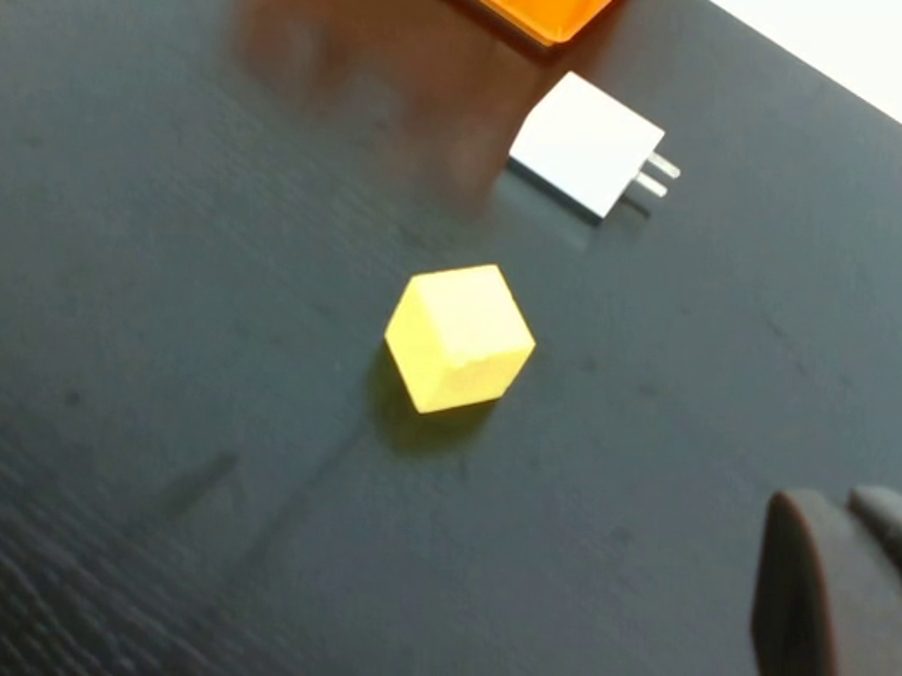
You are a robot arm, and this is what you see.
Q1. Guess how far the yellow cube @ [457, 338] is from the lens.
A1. 355mm

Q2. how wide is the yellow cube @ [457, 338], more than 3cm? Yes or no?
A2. yes

